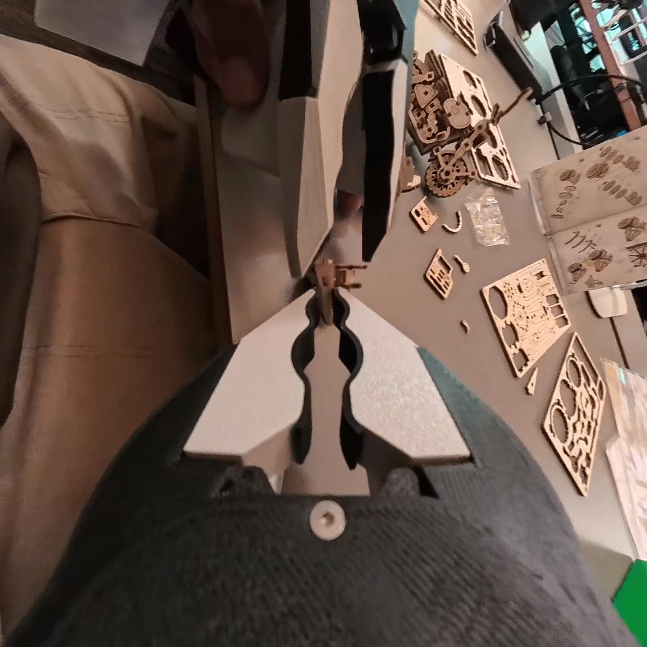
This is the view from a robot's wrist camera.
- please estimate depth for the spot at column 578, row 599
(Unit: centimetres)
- 4.5 cm from the camera.
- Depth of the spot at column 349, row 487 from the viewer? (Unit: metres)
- The spot at column 349, row 487 sits about 0.164 m away.
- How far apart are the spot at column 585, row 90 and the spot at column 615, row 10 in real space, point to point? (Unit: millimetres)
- About 343 mm, straight-line.
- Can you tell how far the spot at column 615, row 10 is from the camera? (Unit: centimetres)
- 133.4 cm.
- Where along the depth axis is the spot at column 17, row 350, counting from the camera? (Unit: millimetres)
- About 148 mm.
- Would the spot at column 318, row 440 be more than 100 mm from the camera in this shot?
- yes
